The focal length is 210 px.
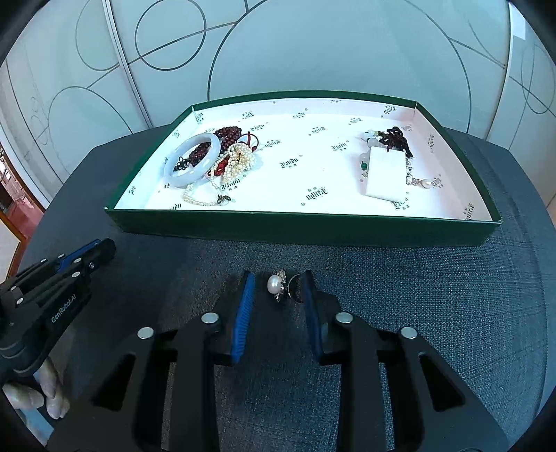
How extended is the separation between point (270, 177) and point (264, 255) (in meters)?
0.08

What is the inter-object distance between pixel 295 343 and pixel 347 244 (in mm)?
72

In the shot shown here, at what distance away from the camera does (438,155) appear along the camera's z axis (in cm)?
18.4

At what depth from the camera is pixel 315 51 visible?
9.28 inches

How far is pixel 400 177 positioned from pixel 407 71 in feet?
0.76

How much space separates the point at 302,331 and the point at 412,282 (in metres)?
0.08

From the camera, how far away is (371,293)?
4.68 inches

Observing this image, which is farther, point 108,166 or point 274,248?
point 108,166

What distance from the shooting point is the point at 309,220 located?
0.12 meters

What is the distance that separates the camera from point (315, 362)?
0.10 m

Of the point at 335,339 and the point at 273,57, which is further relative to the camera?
the point at 273,57

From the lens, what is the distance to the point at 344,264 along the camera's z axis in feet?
0.44

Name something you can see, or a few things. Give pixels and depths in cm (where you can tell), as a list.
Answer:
- white pendant [386, 174]: 16.3 cm
- pearl strand [233, 163]
- box [306, 231]: 13.1 cm
- bangle [195, 163]
- pearl ring [280, 286]

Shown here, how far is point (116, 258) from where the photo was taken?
0.16 m

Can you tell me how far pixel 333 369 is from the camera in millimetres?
95

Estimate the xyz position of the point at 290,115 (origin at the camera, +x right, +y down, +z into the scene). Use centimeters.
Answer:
(1.7, -15.0, 26.6)

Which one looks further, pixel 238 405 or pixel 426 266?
pixel 426 266

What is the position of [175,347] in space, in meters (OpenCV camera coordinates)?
(-0.037, 0.044, 0.062)
